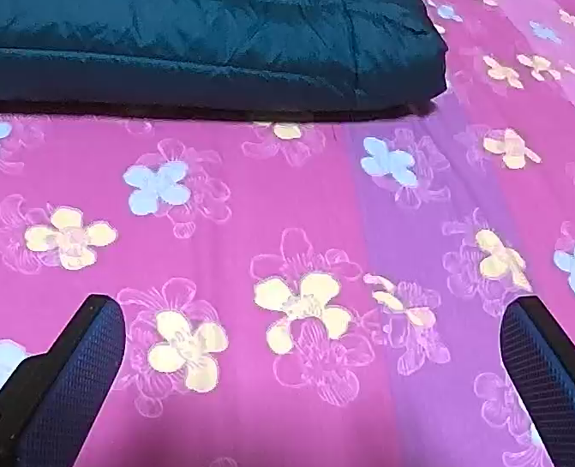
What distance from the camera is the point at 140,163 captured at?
289 millimetres

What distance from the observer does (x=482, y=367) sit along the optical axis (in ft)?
0.812

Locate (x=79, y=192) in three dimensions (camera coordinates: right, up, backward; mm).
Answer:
(-112, 20, -269)

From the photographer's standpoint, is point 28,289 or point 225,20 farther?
point 225,20

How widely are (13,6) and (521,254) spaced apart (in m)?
0.330

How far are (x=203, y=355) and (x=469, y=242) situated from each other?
0.538 ft

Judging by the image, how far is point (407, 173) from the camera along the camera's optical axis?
1.056 feet

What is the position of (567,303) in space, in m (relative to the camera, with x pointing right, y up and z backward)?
(0.163, -0.046, -0.280)

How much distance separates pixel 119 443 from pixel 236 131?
0.639 feet

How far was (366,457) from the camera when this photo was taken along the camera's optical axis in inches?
8.37

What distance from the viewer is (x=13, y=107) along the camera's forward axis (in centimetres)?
29.5

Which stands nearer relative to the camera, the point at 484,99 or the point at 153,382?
the point at 153,382

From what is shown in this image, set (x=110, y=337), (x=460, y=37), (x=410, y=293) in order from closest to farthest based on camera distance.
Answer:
(x=110, y=337) → (x=410, y=293) → (x=460, y=37)

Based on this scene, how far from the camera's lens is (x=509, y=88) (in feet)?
1.340

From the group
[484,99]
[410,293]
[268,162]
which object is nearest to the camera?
[410,293]

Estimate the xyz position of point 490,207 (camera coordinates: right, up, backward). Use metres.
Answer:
(0.127, 0.014, -0.316)

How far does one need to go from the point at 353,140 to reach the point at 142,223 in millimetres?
145

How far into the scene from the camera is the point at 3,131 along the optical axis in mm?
283

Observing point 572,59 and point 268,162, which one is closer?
point 268,162

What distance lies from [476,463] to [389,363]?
0.064 m

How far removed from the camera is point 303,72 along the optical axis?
0.302 metres

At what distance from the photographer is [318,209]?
29.2 centimetres

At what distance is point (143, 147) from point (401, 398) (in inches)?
7.68
